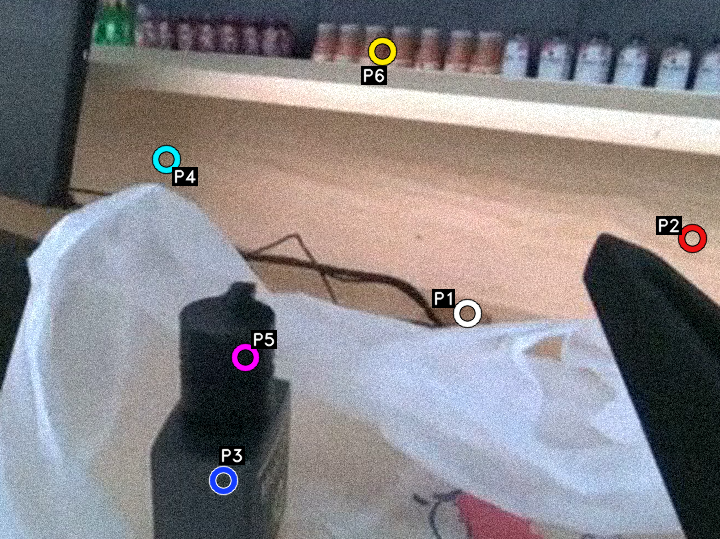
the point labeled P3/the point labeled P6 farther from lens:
the point labeled P6
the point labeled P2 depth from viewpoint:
0.480m
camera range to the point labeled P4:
0.649m
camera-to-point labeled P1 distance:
0.545m
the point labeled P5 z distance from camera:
0.209m
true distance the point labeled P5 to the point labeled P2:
0.364m
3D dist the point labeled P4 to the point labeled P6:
1.441m
